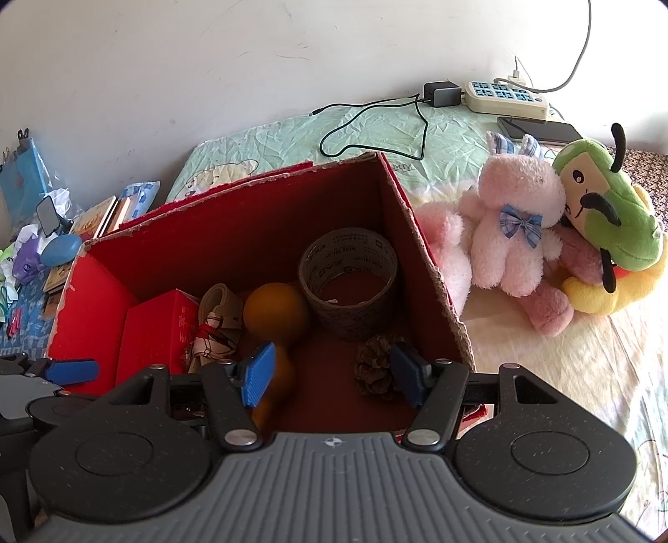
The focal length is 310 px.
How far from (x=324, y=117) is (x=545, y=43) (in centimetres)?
54.8

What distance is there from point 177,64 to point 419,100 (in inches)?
19.37

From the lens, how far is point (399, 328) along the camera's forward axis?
0.264 metres

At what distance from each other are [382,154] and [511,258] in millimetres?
134

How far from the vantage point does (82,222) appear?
0.504 metres

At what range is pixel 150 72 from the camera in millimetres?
462

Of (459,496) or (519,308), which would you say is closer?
(459,496)

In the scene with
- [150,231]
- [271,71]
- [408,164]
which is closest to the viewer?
[150,231]

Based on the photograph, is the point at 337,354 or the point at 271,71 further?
the point at 271,71

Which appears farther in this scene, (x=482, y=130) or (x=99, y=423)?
(x=482, y=130)

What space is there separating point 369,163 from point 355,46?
1.410 feet

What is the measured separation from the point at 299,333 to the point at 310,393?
2.12 inches

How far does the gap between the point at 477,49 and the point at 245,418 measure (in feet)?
2.336

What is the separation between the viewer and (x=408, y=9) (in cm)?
41.9

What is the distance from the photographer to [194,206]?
238 millimetres

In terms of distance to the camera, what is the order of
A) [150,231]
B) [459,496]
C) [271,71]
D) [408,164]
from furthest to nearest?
[271,71] → [408,164] → [150,231] → [459,496]

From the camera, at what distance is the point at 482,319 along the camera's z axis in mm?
269

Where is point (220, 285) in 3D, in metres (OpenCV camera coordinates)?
(-0.118, 0.014, 0.303)

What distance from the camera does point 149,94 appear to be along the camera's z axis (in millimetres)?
500

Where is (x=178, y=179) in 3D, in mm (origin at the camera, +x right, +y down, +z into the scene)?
(-310, -179, 539)

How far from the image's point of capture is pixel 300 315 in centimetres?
25.6

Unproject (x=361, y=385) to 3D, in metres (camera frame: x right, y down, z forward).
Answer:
(0.020, 0.090, 0.233)

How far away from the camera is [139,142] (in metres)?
0.582
